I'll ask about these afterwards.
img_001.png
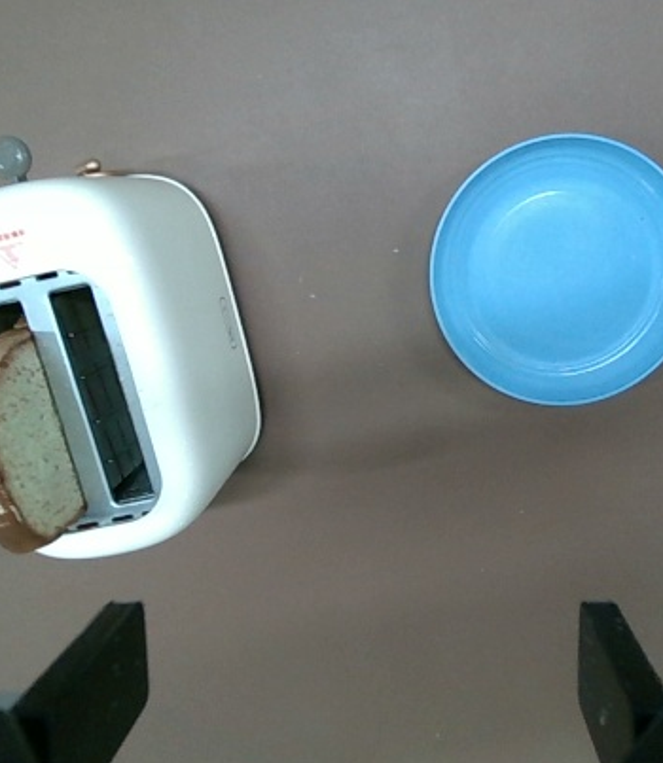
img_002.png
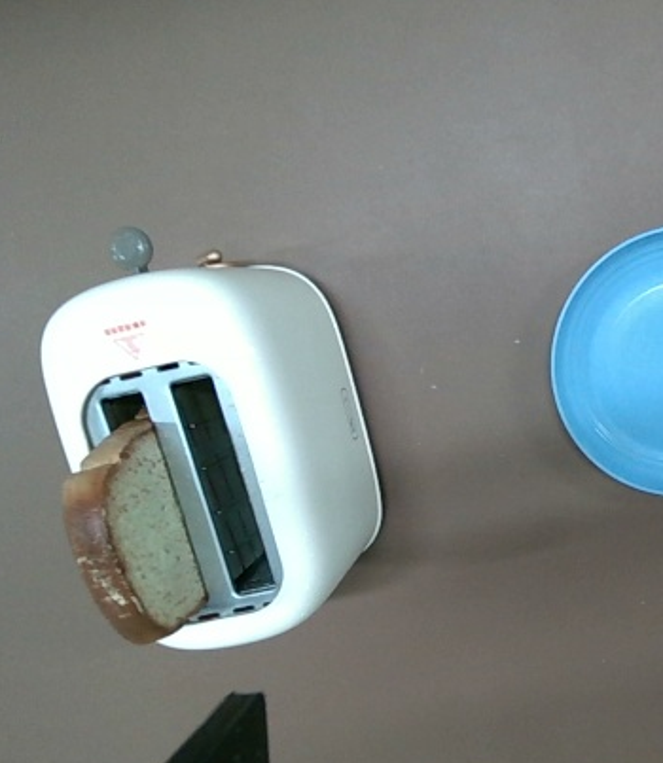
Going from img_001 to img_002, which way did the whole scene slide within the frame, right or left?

Right

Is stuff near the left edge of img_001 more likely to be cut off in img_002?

No

